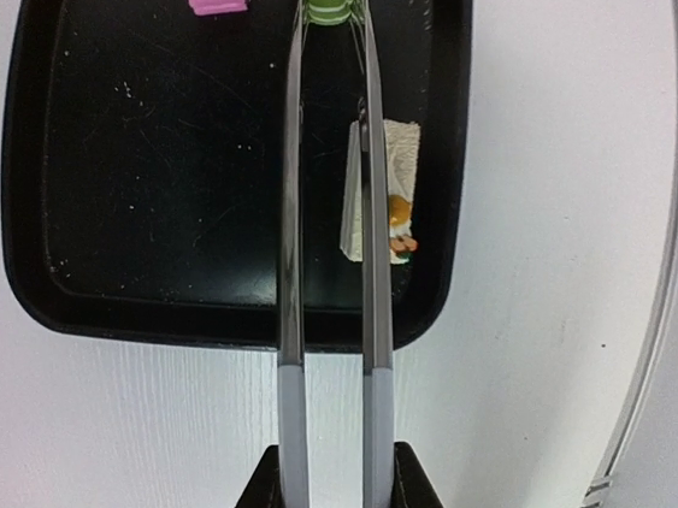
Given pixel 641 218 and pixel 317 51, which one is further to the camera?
pixel 641 218

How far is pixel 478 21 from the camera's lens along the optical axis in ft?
0.668

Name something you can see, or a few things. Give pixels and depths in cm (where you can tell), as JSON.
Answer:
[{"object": "black tray", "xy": [147, 205], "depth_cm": 20.2}, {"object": "white cake", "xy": [405, 158], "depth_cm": 18.0}, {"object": "small green cake", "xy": [329, 5]}]

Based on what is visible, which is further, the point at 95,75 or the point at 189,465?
the point at 189,465

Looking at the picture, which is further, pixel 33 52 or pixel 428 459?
pixel 428 459

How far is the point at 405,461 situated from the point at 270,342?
13.8 centimetres

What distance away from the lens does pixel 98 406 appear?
0.727 ft

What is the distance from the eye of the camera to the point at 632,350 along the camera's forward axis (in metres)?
0.263

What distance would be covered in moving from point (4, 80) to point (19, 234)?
9.6 centimetres

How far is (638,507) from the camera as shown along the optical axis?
0.278 meters

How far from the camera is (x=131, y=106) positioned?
0.191 m

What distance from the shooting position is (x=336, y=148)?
20.9 cm

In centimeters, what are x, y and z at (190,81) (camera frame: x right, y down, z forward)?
(-7.7, -8.9, 19.2)

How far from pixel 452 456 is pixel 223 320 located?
0.599 ft

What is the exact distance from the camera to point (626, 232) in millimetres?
242

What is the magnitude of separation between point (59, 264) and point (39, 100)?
3.69 inches

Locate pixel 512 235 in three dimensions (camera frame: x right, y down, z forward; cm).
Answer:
(10.3, -1.1, 23.1)

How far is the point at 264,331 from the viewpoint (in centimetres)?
20.8
